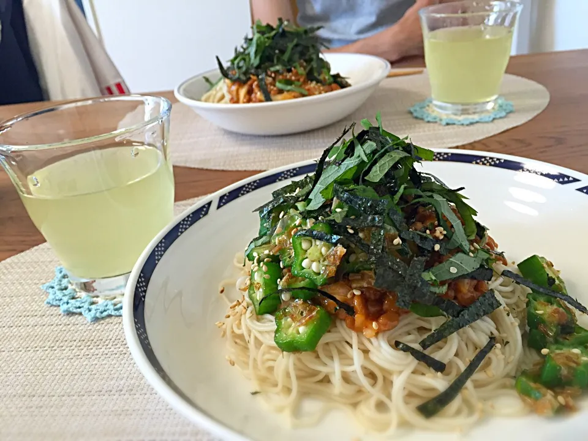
### Tell me how far it is between the bowl of somen noodles at (283, 84) and the blue crocheted doily at (463, 120). [millimeters] Tell me briefly.
I'd say 184 millimeters.

### How long is the white ceramic bowl at (290, 108), as best you can tell in millimeters? Tell me briefly.
It comes to about 202 millimeters.

### Which would measure longer end to end, the bowl of somen noodles at (283, 84) or the blue crocheted doily at (463, 120)? Tell me briefly.
my pick is the bowl of somen noodles

### In this picture, how far from the camera is the bowl of somen noodles at (283, 84) in millimeters? Tell me briefly.
Estimated at 756 millimeters.

### Compute the depth of the blue crocheted doily at (463, 120) in camera coordinates. [millimeters] Tell me briefly.
The blue crocheted doily at (463, 120) sits about 740 millimeters away.

